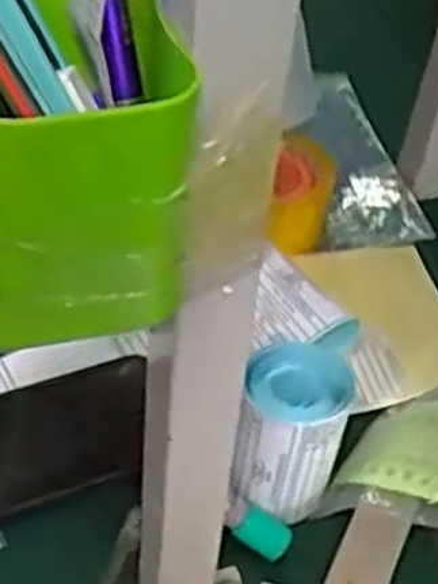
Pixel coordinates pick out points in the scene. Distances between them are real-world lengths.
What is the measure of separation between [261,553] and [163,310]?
29.6cm

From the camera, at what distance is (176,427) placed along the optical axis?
1.304ft

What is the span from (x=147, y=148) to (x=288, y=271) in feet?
1.495

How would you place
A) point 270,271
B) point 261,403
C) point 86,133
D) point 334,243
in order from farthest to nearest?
point 334,243
point 270,271
point 261,403
point 86,133

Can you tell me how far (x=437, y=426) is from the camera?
59.9cm

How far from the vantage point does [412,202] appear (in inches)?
33.08

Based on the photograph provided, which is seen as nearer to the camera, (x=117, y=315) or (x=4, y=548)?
(x=117, y=315)

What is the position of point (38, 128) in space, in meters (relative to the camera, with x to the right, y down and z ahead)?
(-0.043, -0.039, 0.246)

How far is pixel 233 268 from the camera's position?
0.334m

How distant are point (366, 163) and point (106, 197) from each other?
0.613 m

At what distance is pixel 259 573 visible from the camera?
0.570m

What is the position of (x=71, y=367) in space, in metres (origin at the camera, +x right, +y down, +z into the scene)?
(-0.092, 0.048, 0.633)

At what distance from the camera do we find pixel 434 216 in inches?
33.97

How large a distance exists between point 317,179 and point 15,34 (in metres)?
0.496

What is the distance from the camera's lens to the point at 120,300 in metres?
0.298

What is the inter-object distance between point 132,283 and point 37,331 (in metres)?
0.032

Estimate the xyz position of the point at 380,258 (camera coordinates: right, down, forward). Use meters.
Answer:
(0.125, -0.026, 0.797)

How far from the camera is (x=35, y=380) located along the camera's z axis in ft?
2.071

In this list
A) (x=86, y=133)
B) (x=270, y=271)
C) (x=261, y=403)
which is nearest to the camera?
(x=86, y=133)

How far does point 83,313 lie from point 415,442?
1.142ft

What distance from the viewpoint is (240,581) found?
575mm

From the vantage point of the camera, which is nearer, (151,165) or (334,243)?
(151,165)

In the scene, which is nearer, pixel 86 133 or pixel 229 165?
pixel 86 133
